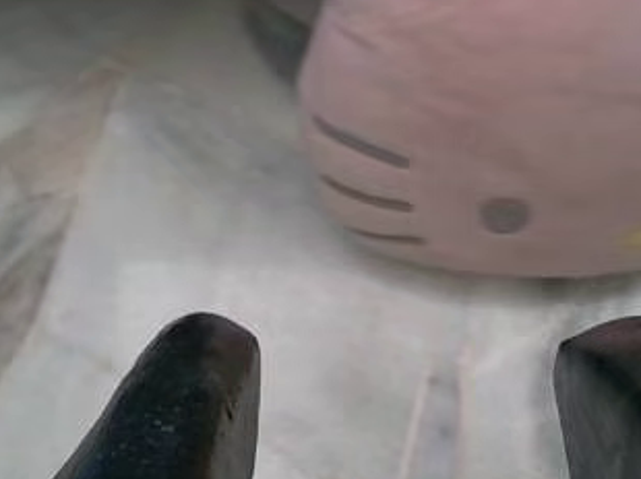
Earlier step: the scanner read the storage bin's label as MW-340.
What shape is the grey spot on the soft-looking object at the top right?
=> The grey spot is a rounded oval.
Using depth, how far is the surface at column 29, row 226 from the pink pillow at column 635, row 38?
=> 0.510 m
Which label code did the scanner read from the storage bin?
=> MW-340
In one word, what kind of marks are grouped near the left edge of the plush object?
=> Lines
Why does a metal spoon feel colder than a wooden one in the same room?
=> Metal conducts heat away from your hand faster than wood does.
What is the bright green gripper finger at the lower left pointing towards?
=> That finger is black, not green.
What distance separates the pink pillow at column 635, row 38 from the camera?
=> 0.429 m
